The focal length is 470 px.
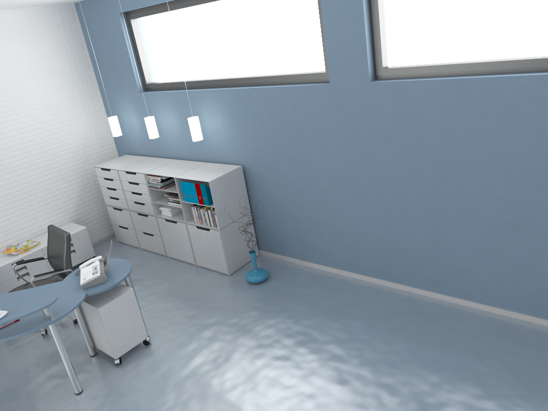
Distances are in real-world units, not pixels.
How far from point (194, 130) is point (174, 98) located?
75 cm

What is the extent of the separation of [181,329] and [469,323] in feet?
8.61

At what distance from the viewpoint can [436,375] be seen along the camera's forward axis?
3530 mm

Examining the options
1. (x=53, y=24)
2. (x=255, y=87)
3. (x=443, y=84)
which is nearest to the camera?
(x=443, y=84)

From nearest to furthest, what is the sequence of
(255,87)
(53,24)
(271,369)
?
(271,369) → (255,87) → (53,24)

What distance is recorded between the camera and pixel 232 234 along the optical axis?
536 centimetres

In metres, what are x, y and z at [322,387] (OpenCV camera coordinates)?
(0.37, 1.38, 3.60)

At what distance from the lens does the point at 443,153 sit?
12.6 ft

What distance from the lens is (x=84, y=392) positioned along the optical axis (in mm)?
3978

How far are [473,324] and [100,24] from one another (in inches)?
216

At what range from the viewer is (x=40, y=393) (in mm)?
4047

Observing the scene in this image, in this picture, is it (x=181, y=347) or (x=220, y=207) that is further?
(x=220, y=207)

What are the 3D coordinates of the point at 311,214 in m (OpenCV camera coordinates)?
(0.40, 0.10, 5.01)

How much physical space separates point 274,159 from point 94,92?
313 cm

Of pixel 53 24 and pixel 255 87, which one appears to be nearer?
pixel 255 87

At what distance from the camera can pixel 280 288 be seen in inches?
197

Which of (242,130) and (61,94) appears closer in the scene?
(242,130)

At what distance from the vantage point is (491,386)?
3.36 m

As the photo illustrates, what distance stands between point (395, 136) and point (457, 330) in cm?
170

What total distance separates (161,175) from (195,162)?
48 cm

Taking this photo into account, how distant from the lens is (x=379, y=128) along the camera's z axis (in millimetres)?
4113

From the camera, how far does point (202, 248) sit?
18.2 feet

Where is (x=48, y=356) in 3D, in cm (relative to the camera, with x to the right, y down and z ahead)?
(-215, 144, 452)
